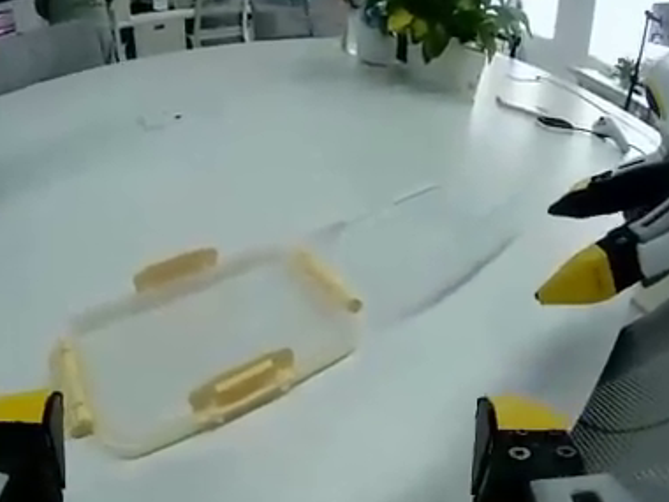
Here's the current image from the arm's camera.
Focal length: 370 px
The white table at column 245, row 161 and the surface at column 529, row 273: which one is nearer to the camera?
Answer: The surface at column 529, row 273.
The potted plant at column 435, row 11 and the surface at column 363, row 441: which one is nearer to the camera?
Answer: The surface at column 363, row 441.
The surface at column 32, row 69 and the surface at column 189, row 451: which one is nearer to the camera?
Answer: The surface at column 189, row 451.
The surface at column 351, row 363 and the surface at column 293, row 184: which one is nearer to the camera?
Answer: The surface at column 351, row 363.
